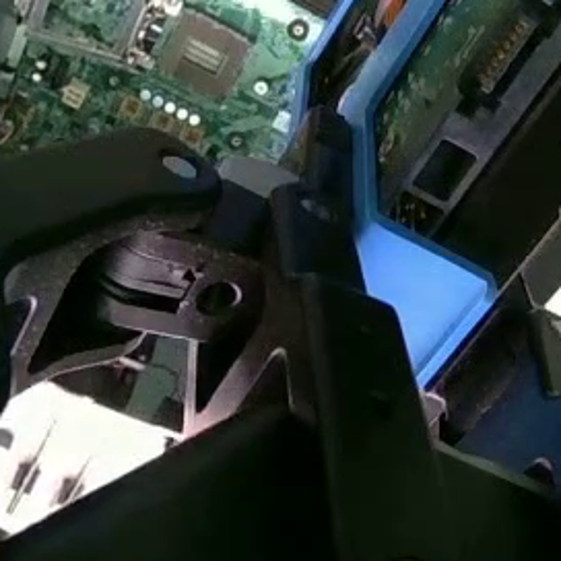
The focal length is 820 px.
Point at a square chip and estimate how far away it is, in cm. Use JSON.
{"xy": [205, 54], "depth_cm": 43.9}
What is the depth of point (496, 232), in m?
0.137
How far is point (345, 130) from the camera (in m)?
0.154
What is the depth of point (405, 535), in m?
0.070
